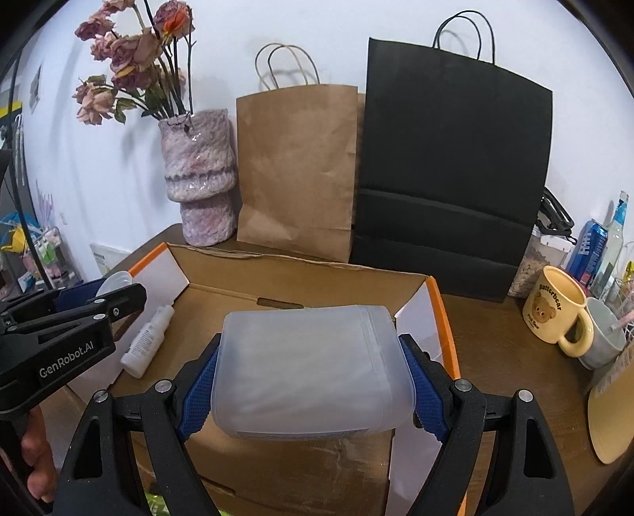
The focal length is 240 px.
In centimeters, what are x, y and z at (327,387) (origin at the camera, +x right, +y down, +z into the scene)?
(0.5, 4.5, 8.5)

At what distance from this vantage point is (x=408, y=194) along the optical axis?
0.268 m

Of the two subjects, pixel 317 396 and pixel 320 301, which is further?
pixel 320 301

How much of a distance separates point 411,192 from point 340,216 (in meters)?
0.114

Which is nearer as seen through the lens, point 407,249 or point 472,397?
point 472,397

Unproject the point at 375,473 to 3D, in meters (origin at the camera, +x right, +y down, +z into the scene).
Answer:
(0.047, 0.154, 0.132)

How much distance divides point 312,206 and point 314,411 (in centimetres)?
30.6

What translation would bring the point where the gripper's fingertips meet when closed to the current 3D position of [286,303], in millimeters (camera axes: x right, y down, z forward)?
(-34, 5, 158)

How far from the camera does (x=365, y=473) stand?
0.436ft

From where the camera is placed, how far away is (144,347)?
0.196 metres

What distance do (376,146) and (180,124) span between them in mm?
279

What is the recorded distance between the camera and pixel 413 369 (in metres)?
0.087

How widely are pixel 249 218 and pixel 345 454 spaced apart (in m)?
0.373

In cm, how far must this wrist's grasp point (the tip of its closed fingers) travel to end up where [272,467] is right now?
11.9

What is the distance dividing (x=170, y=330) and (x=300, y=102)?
1.130 ft

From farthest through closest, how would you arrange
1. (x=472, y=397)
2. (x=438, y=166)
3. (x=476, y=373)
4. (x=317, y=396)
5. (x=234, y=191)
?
(x=234, y=191) > (x=438, y=166) > (x=476, y=373) > (x=317, y=396) > (x=472, y=397)

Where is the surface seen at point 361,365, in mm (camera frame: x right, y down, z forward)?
(19, 39, 92)

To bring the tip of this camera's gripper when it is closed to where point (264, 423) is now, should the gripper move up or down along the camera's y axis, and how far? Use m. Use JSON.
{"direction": "down", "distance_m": 0.022}

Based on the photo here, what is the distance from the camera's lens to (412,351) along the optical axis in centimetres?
9.3

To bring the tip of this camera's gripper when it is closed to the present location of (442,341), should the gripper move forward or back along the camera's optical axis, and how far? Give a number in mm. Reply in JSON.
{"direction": "forward", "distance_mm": 34}

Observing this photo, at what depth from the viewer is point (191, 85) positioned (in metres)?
0.336

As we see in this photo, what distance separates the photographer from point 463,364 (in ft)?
0.702

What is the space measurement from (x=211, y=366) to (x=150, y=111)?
422mm

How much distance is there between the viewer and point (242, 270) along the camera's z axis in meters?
0.276

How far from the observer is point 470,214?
252mm

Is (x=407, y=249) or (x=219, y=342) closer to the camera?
(x=219, y=342)

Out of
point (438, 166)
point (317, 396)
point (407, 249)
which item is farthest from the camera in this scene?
point (407, 249)
